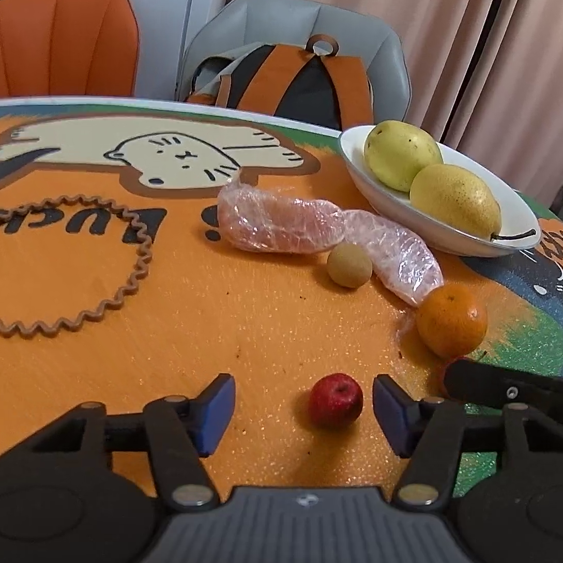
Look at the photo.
1. What width must the gripper clear to close on the small red fruit in millimeters?
24 mm
2. Ranking the table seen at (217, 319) and the small red fruit by distance from the camera, which comes out farther?
The table
3. How far apart, point to point, are the small red fruit seen at (336, 400) and the table in millimeters?
77 mm
